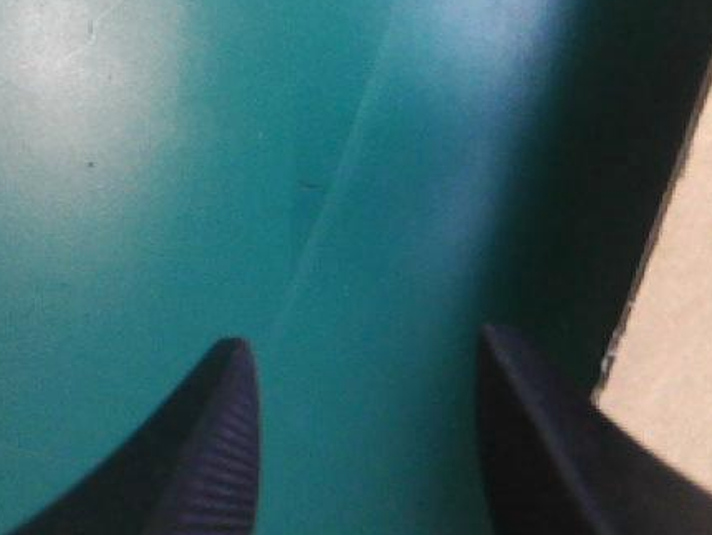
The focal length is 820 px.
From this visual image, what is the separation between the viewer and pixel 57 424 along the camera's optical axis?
0.703 feet

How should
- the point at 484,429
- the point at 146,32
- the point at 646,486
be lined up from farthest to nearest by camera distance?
1. the point at 146,32
2. the point at 484,429
3. the point at 646,486

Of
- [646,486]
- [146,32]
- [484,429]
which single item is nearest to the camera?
[646,486]

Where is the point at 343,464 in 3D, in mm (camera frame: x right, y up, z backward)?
(-3, -51, -223)

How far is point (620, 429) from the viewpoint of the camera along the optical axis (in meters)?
0.091

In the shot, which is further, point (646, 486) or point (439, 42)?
point (439, 42)

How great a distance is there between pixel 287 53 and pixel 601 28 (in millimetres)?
70

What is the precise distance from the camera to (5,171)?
189 millimetres

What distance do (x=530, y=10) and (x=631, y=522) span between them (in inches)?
5.15

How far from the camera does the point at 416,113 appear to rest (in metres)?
0.186

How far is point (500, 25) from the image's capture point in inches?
7.01

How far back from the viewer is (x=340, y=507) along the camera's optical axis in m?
0.228

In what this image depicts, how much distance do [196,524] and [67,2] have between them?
130 millimetres

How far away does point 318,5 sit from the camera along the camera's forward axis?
0.176 metres

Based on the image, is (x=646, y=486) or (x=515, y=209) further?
(x=515, y=209)

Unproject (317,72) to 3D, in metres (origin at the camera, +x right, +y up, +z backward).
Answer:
(-0.009, 0.044, -0.182)

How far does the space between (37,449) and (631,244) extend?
0.516 feet

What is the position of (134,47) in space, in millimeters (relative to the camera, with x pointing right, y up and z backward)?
(-49, 49, -179)

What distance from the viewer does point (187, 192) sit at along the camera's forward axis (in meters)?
0.192

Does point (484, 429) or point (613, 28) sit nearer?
point (484, 429)

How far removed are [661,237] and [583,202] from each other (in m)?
0.052

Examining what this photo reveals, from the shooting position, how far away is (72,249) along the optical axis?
197 millimetres

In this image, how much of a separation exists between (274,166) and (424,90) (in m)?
0.039
